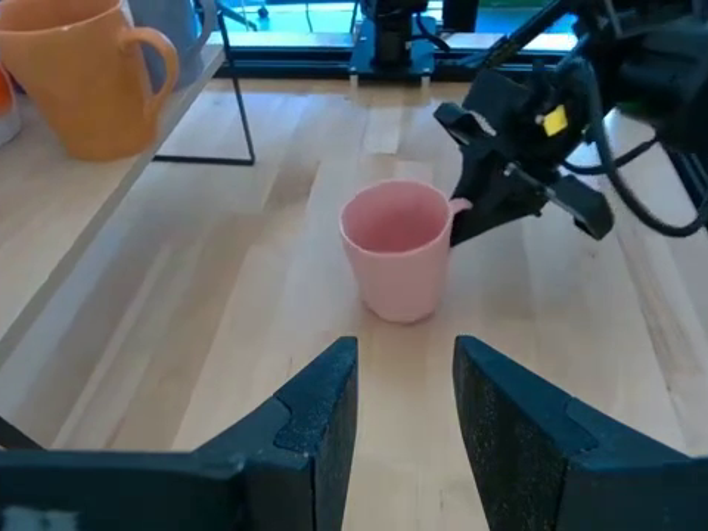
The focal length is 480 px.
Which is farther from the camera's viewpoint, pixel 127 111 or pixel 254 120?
pixel 254 120

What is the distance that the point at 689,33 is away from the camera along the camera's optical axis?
0.311 metres

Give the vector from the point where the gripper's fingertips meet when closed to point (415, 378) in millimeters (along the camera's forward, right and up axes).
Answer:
(283, 39, -73)

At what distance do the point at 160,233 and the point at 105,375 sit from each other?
0.576ft

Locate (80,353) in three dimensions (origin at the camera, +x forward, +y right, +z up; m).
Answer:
(0.422, -0.243, -0.078)

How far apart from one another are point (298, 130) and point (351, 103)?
0.100 meters

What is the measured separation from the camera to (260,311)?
1.465ft

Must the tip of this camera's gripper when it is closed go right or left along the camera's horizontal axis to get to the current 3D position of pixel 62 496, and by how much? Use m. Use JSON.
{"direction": "left", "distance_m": 0.033}

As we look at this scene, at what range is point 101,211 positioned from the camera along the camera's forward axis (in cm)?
32.4

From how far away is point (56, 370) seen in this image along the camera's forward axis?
411mm

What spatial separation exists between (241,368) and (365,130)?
381 millimetres

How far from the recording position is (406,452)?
0.350 meters

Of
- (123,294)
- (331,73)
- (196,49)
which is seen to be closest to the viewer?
(196,49)

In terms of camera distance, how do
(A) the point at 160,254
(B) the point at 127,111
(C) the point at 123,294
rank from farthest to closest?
(A) the point at 160,254 → (C) the point at 123,294 → (B) the point at 127,111

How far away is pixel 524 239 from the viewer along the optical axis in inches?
19.58

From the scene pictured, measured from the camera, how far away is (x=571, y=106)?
35.3cm

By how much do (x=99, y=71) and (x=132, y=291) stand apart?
0.223 meters

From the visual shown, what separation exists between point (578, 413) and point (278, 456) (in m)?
0.043

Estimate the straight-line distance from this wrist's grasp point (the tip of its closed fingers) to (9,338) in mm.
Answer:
247

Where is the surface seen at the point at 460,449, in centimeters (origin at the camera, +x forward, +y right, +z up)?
(35.0, 7.9, -13.6)

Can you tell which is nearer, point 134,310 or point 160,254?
point 134,310

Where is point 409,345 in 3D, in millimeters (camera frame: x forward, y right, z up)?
(414, 48, -70)

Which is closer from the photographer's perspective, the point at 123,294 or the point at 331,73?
the point at 123,294

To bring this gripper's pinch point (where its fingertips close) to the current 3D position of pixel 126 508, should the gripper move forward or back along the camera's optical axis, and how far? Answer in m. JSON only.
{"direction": "back", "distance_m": 0.073}

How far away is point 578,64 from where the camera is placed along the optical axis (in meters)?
0.340

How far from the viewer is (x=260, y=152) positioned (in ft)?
2.057

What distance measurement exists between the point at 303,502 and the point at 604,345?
1.369 ft
